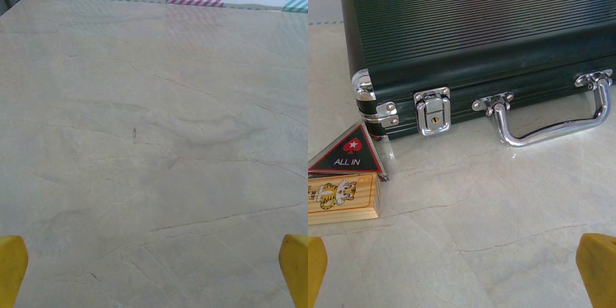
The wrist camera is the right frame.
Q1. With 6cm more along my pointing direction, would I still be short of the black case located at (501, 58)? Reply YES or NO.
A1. YES

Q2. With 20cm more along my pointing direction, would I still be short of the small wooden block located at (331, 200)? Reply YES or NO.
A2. NO

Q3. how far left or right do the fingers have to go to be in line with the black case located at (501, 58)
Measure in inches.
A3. 1.5in right

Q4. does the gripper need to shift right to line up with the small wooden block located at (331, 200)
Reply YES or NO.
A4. NO

